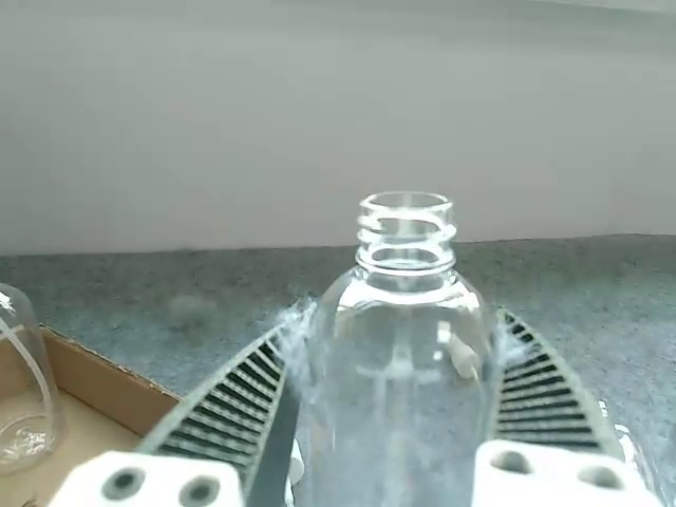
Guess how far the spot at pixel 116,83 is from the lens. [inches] Maybe 15.3 inches.
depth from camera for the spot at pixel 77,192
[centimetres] Around 42.5 centimetres.
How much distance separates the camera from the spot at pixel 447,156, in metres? Around 0.472 metres.
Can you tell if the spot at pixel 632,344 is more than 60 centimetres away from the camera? no
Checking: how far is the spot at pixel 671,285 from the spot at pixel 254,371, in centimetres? About 48.6 centimetres.
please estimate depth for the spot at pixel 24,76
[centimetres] About 37.4 centimetres from the camera.
